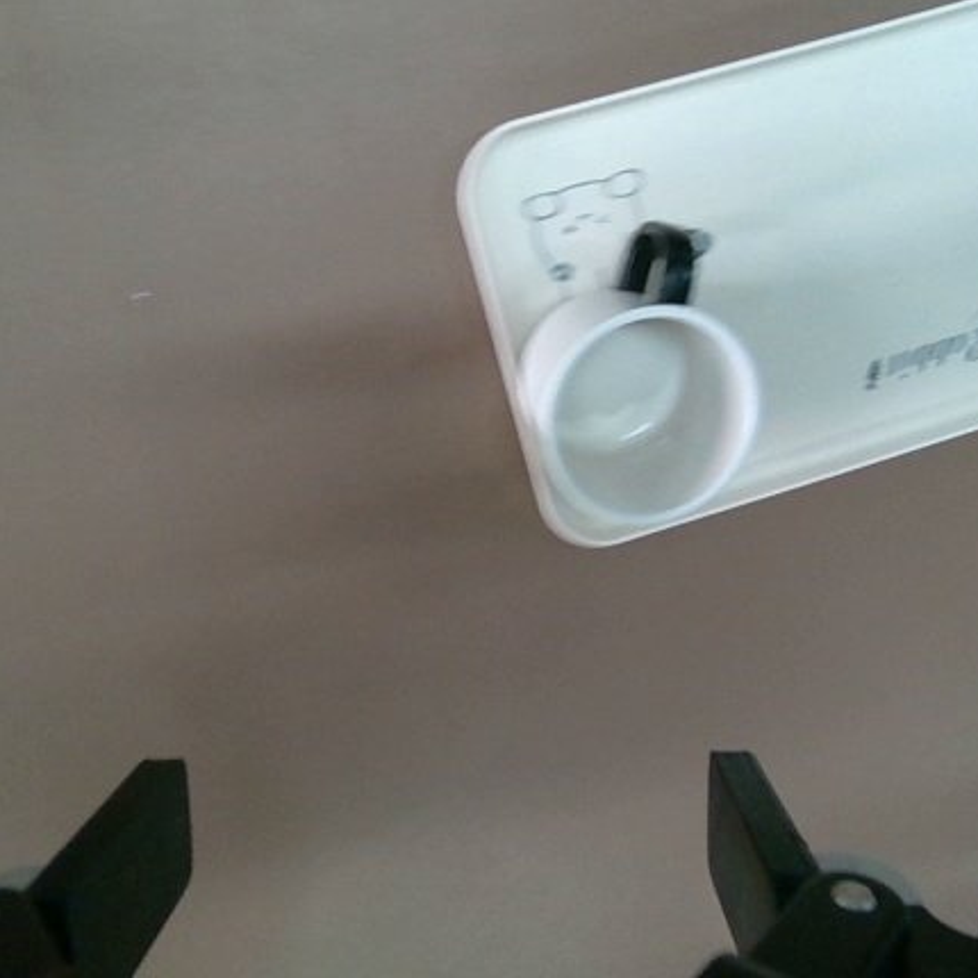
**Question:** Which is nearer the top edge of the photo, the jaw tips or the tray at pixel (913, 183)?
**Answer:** The tray at pixel (913, 183) is nearer the top of the photo than the jaw tips.

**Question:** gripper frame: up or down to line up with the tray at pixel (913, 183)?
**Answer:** Shift up.

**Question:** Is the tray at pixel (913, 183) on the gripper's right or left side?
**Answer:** Looks like right.

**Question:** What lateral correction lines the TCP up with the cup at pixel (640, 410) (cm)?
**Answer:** I'd say 7.8 cm right.

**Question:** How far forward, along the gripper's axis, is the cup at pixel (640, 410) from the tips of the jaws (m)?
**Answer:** 0.301 m or so.

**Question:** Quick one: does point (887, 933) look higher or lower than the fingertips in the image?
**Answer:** Point (887, 933) is lower in the image.

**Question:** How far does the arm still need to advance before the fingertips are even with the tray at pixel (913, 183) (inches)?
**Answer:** 11.8 in in the pointing direction.

